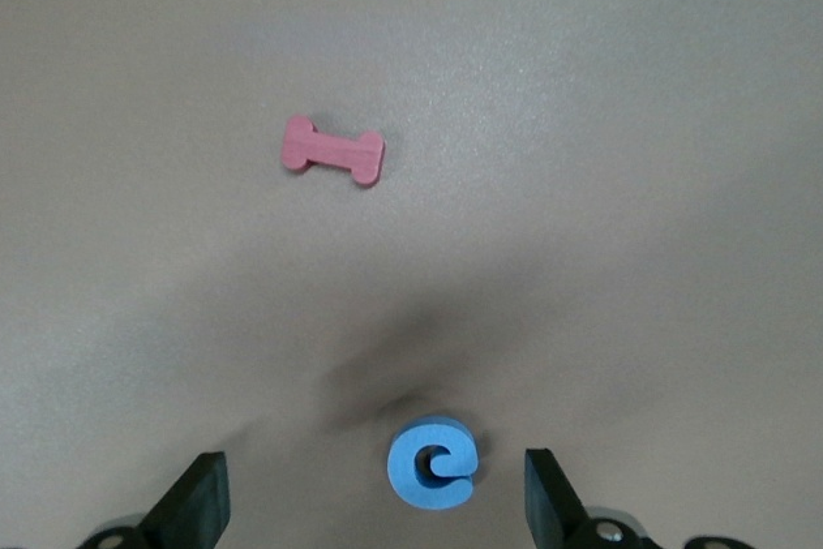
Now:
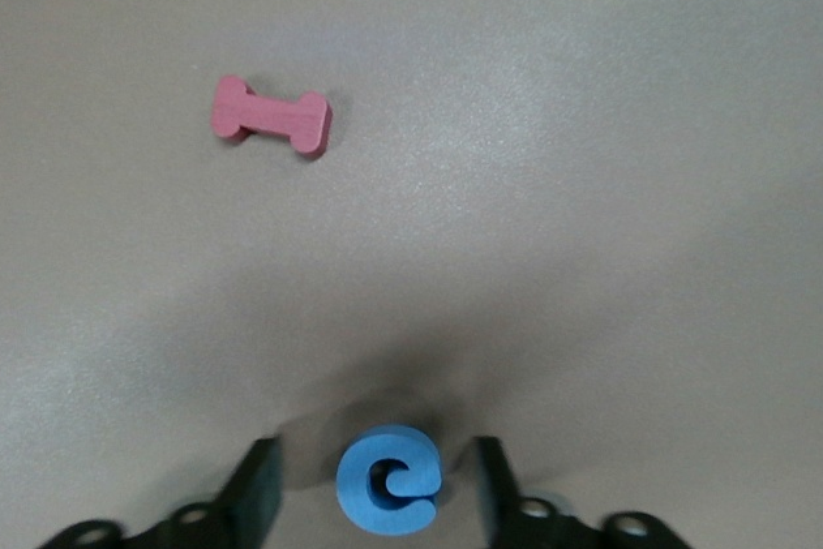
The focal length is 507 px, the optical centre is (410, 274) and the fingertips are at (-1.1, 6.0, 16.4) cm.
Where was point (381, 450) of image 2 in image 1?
[426, 437]
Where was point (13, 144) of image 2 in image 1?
[101, 172]
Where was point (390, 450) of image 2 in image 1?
[434, 438]
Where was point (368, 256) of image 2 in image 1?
[408, 264]
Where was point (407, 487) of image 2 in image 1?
[449, 468]
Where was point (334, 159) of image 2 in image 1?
[386, 186]
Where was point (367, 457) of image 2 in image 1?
[414, 443]
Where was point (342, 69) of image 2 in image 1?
[392, 107]
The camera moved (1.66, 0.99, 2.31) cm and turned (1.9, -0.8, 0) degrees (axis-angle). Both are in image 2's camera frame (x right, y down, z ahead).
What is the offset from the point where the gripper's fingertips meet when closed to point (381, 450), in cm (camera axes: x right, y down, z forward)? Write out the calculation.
Match in image 1: (426, 437)
Lens distortion: small
Without the rotation = (426, 437) rotated by (-1.9, 0.8, 0) degrees = (433, 456)
Shift in x = 433 - 381 = 52 px
Pixels from centre = 433 - 410 = 23 px
Depth = (focal length · move right - pixels from centre · move ahead) / shift = (507 · 1.66 - 23 · 2.31) / 52 = (841.62 - 53.13) / 52 = 788.49 / 52 = 15.2 cm
Right of the camera = (x - centre x) · depth / focal length = (381 - 410) · 15.2 / 507 = -0.9 cm
Down from the camera = (y - centre y) · depth / focal length = (450 - 274) · 15.2 / 507 = 5.3 cm
From the fingertips = (right, down, depth) - fingertips = (-0.9, 5.3, 15.2) - (-1.1, 6.0, 16.4) = (0.2, -0.7, -1.2) cm
Is that point where the fingertips would close? yes
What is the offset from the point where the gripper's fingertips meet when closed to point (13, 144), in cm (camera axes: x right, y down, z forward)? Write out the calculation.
Match in image 1: (101, 172)
Lens distortion: small
Without the rotation = (101, 172) rotated by (-1.9, 0.8, 0) degrees = (112, 190)
Shift in x = 112 - 13 = 99 px
Pixels from centre = 112 - 410 = -298 px
Depth = (focal length · move right - pixels from centre · move ahead) / shift = (507 · 1.66 - (-298) · 2.31) / 99 = (841.62 - (-688.38)) / 99 = 1530 / 99 = 15.5 cm
Right of the camera ≈ -12.3 cm
Down from the camera ≈ -4.1 cm
From the fingertips = (right, down, depth) - fingertips = (-12.3, -4.1, 15.5) - (-1.1, 6.0, 16.4) = (-11.2, -10.1, -0.9) cm
Is that point where the fingertips would close? no
